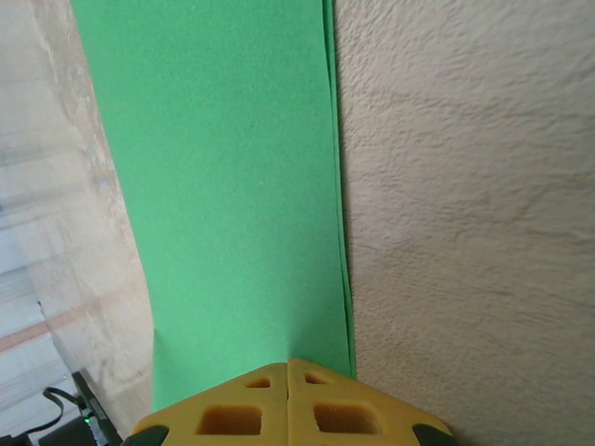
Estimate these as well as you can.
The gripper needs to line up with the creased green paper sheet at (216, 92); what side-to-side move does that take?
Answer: 1.5 centimetres to the left
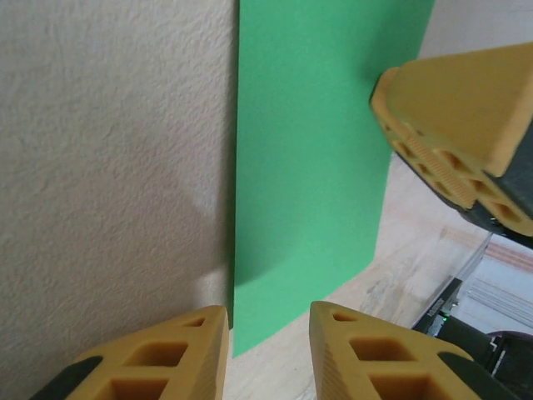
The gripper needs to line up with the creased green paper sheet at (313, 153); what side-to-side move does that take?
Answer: 1.6 centimetres to the right
